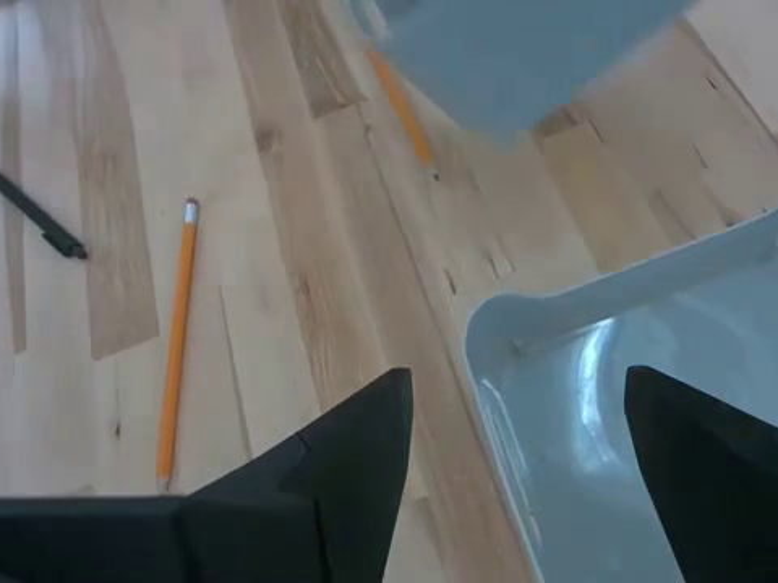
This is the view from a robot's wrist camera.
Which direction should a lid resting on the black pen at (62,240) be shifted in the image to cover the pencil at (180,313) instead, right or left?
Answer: right
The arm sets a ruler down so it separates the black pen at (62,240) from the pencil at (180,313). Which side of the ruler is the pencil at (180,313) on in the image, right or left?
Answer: right
